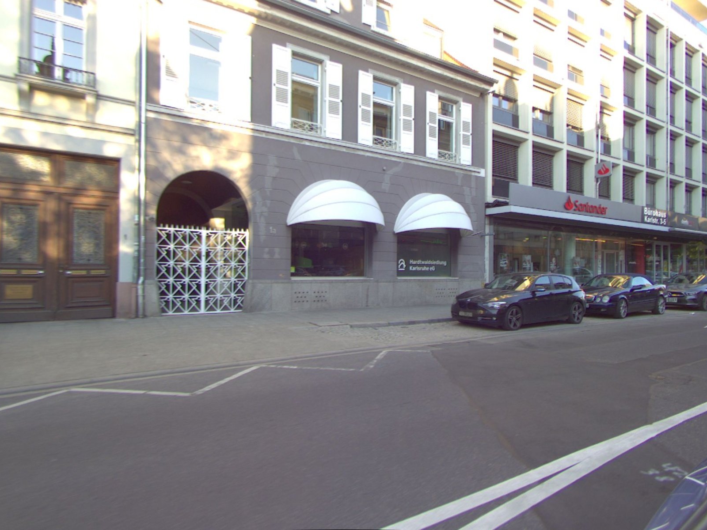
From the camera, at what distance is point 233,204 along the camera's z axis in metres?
14.4

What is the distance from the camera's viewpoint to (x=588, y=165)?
21975 mm

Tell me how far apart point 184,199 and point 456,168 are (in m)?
9.86

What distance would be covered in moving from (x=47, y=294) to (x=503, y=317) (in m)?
10.6

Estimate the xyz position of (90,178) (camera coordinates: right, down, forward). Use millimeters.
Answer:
(-6103, -1935, 10069)

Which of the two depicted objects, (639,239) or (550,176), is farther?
(639,239)

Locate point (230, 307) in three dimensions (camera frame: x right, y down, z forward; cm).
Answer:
(-336, 112, 1198)

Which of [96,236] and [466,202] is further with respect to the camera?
[466,202]

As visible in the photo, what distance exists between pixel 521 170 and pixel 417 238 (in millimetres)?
5271

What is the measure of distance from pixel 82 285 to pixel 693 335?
14.0m

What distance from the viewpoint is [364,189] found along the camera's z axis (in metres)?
13.1

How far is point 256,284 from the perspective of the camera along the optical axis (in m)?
12.0

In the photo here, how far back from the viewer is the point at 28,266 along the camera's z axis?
946cm

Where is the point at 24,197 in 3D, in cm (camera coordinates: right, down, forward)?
(-715, -142, 941)

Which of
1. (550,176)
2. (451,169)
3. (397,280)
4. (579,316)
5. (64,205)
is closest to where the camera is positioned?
(64,205)

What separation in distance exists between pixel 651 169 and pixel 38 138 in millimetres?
28513

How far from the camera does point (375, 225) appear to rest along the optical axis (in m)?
14.3

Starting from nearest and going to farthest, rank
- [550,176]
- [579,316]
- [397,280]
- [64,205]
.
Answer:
[64,205], [579,316], [397,280], [550,176]

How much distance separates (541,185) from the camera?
17389 mm

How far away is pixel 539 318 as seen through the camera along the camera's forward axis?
11330 millimetres

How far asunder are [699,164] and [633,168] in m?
8.67

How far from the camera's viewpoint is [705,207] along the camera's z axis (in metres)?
29.0

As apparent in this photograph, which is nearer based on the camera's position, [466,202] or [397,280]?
[397,280]
